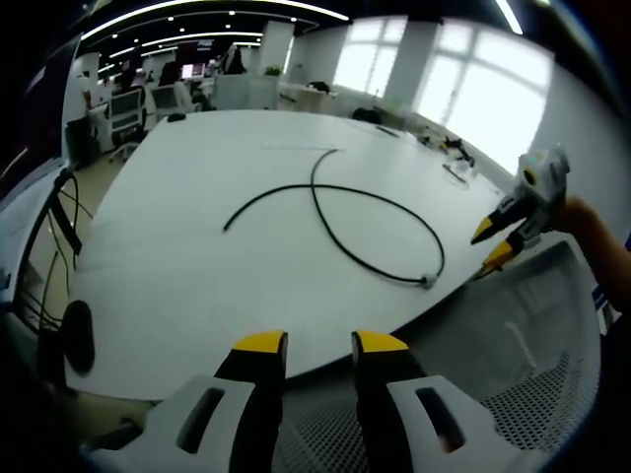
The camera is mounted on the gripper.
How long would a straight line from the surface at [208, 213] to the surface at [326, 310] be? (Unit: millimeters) 256 mm
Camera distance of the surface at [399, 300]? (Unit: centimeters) 29.1 cm
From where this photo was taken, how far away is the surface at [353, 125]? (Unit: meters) 1.089 m
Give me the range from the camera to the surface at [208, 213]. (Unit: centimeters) 32.8 cm
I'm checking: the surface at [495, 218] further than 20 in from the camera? no
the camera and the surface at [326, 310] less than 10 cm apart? no
